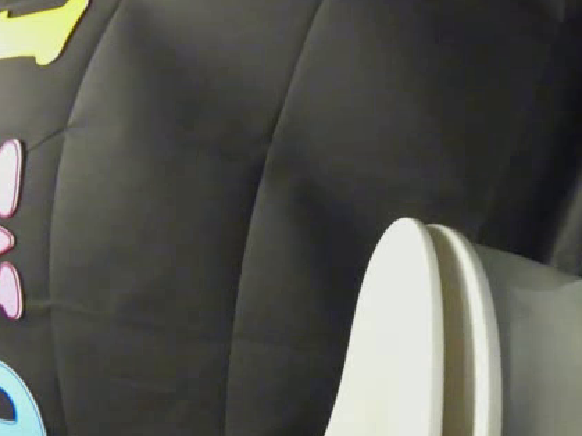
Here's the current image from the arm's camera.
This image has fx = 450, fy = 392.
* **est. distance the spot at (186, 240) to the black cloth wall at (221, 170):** 13.8 cm.
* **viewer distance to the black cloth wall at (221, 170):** 71.5 cm.
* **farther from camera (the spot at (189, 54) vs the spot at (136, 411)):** The spot at (136, 411).
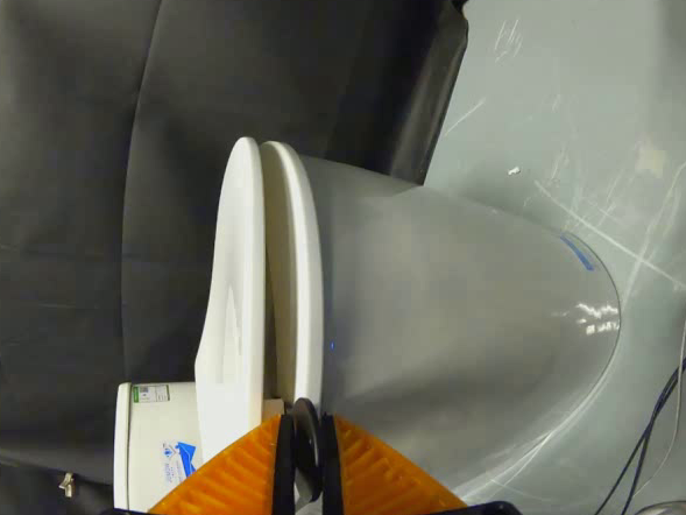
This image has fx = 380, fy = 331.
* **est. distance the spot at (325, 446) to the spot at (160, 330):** 77.8 cm.
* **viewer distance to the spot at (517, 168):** 49.5 cm.
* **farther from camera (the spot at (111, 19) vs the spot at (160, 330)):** The spot at (160, 330).
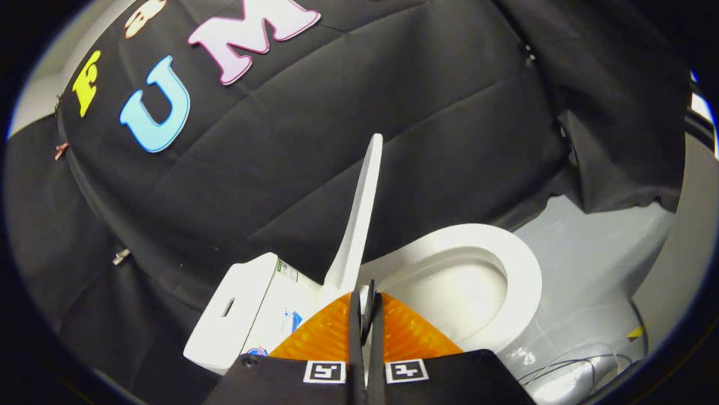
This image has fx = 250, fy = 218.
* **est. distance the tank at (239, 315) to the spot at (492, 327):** 45.8 cm.
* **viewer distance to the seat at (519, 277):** 34.4 cm.
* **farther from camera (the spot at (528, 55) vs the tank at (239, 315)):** The spot at (528, 55).
